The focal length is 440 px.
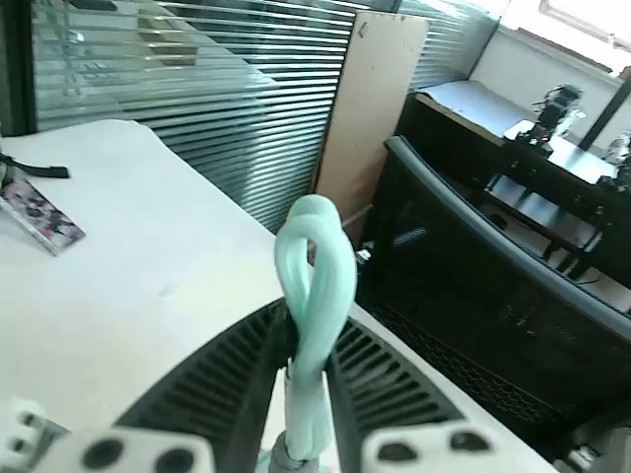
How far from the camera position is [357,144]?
1304 mm

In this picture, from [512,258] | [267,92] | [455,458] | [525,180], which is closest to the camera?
[455,458]

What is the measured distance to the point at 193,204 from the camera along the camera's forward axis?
0.670m

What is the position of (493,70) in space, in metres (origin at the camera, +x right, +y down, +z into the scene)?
(0.683, -0.675, 1.811)

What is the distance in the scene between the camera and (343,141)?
1.226 meters

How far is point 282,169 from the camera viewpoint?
125.1 centimetres

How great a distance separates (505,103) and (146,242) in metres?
1.596

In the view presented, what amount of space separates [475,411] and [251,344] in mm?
513

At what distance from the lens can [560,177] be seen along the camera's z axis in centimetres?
114.2

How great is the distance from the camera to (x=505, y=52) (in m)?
1.769

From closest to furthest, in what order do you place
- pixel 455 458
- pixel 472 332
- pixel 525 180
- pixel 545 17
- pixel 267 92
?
pixel 455 458 → pixel 472 332 → pixel 267 92 → pixel 525 180 → pixel 545 17

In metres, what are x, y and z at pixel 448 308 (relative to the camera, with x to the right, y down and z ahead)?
(0.193, 0.114, 0.699)

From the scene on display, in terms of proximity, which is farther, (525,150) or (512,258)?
(525,150)

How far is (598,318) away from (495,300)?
0.133m

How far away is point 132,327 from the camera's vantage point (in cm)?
48.6

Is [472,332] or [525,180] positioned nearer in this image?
[472,332]

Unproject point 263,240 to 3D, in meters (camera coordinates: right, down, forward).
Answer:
(-0.092, 0.006, 0.662)

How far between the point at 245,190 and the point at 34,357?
798mm

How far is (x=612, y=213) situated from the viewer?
3.653 ft

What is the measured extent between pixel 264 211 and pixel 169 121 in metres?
0.467

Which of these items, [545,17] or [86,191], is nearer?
[86,191]

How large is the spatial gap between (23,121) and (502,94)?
1.707 m

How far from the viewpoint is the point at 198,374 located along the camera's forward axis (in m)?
0.098
